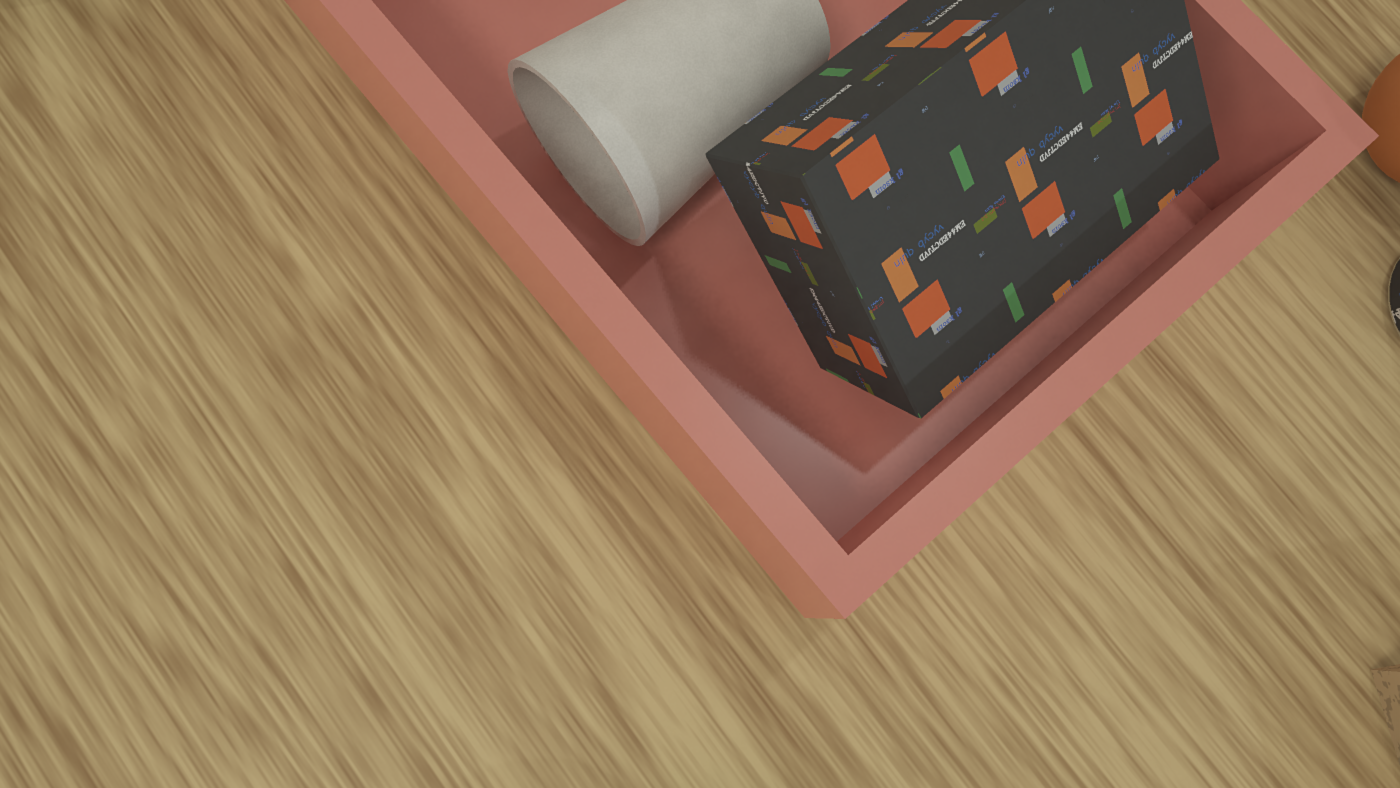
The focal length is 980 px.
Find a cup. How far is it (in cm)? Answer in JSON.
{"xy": [660, 96], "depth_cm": 33.5}
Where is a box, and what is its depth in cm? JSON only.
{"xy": [964, 176], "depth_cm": 31.9}
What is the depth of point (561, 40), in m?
0.34
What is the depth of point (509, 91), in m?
0.41
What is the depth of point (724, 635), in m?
0.37
